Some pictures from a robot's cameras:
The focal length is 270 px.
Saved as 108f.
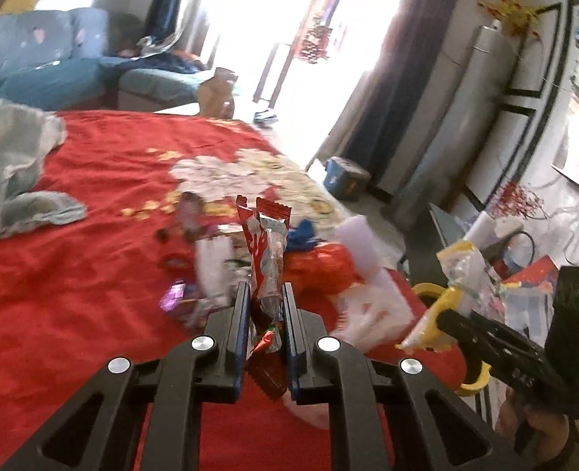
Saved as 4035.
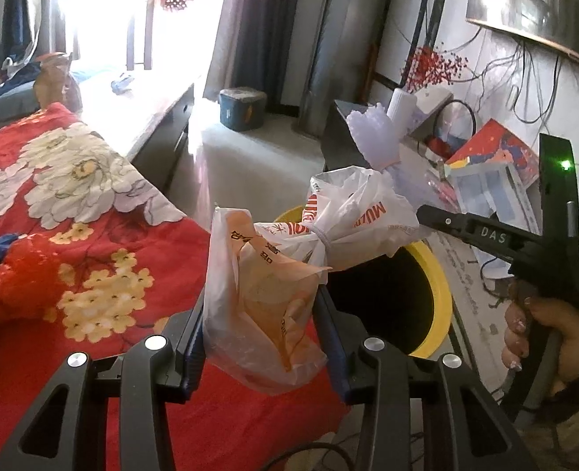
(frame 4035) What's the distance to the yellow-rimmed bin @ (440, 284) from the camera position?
That's 34.5 centimetres.

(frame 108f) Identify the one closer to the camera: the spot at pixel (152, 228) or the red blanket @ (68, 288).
It looks like the red blanket @ (68, 288) is nearer.

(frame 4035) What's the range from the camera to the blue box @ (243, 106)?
The camera is 162.4 centimetres from the blue box @ (243, 106).

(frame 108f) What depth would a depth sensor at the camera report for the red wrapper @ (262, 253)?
I'd say 12.3 centimetres.

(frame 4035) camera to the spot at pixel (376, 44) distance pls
That's 147.2 centimetres.

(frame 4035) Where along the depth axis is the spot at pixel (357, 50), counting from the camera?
Somewhere near 145.4 centimetres.

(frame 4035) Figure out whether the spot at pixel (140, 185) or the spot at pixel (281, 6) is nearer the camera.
The spot at pixel (140, 185) is closer to the camera.

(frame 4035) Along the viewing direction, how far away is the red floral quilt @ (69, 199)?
Roughly 22.6 centimetres.

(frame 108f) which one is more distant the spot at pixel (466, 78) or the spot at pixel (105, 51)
Probably the spot at pixel (105, 51).

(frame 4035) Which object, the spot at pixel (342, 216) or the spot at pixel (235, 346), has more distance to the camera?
That's the spot at pixel (342, 216).

